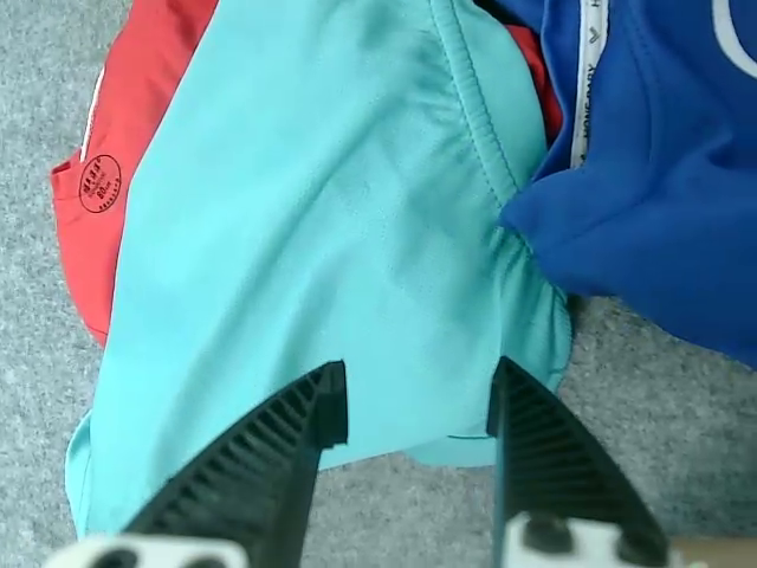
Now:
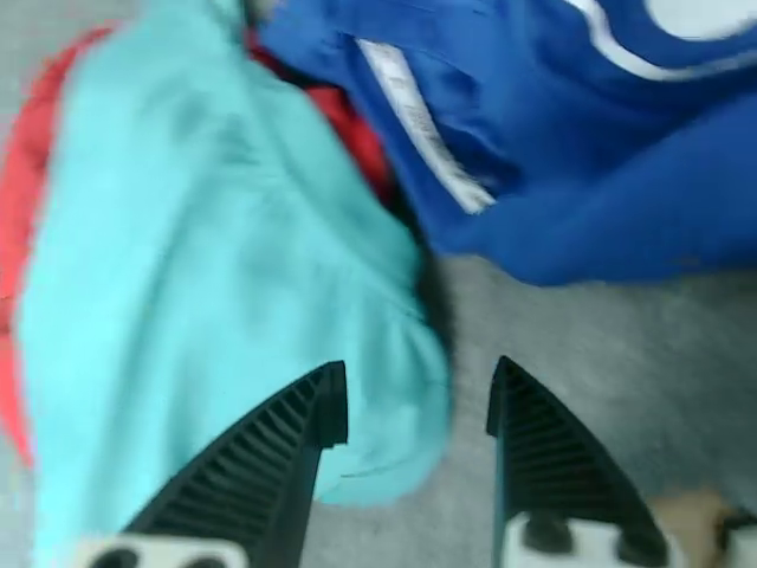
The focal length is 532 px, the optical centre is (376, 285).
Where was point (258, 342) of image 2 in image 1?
[404, 285]
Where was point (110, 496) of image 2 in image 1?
[206, 398]
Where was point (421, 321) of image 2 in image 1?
[567, 305]
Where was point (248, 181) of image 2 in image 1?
[436, 113]
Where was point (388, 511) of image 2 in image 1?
[455, 475]
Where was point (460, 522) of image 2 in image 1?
hidden
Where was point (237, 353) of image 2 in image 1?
[378, 290]
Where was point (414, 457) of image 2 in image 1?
hidden
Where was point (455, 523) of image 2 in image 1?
hidden
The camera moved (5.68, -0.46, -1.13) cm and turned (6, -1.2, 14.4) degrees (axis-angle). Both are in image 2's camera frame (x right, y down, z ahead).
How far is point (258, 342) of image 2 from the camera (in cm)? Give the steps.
Match in image 1: (404, 285)
Lens distortion: small
With the camera's turn undone = (404, 285) rotated by (-6, 1.2, -14.4) degrees = (421, 332)
Shift in x = 421 - 258 = 163 px
Pixels from centre = 421 - 376 = 45 px
Depth = (focal length · move right - pixels from centre · move ahead) / shift = (532 · 5.68 - 45 · (-1.13)) / 163 = (3021.76 - (-50.85)) / 163 = 3072.61 / 163 = 18.9 cm
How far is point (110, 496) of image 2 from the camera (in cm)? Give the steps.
Match in image 1: (206, 398)
Lens distortion: small
With the camera's turn undone = (206, 398) rotated by (-6, 1.2, -14.4) degrees = (254, 495)
Shift in x = 254 - 110 = 144 px
Pixels from centre = 254 - 376 = -122 px
Depth = (focal length · move right - pixels from centre · move ahead) / shift = (532 · 5.68 - (-122) · (-1.13)) / 144 = (3021.76 - 137.86) / 144 = 2883.9 / 144 = 20.0 cm
